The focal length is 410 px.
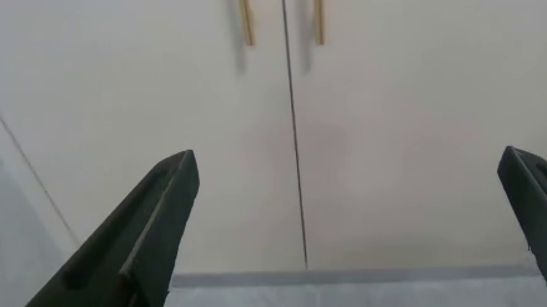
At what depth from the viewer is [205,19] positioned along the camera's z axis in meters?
0.50

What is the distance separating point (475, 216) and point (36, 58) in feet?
2.30

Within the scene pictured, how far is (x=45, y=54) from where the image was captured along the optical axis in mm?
538

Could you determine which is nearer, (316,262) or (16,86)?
(16,86)

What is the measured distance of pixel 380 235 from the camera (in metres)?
0.72

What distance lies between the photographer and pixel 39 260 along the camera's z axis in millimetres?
718

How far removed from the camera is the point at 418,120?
56.3 cm

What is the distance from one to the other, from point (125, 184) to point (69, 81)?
0.18m

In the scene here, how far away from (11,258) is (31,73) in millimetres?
299

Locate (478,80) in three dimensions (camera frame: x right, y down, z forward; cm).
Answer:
(27.6, -9.9, 51.8)

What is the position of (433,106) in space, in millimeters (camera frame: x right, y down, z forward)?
(226, -66, 548)

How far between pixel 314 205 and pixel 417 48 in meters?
0.31

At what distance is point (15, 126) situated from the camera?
0.61 meters

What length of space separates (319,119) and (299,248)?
0.971 feet

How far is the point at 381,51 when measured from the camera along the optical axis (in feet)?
1.65

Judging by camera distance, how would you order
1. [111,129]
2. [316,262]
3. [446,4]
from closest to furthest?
[446,4], [111,129], [316,262]

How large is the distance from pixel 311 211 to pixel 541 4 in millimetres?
444

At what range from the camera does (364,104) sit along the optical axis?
1.816 feet

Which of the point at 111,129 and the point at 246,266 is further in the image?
the point at 246,266

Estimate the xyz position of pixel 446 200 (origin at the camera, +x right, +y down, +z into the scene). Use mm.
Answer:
(297, 79, 659)

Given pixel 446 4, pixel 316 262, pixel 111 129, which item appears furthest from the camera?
pixel 316 262

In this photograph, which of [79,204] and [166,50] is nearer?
[166,50]

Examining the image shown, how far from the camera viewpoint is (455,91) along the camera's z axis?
0.53m
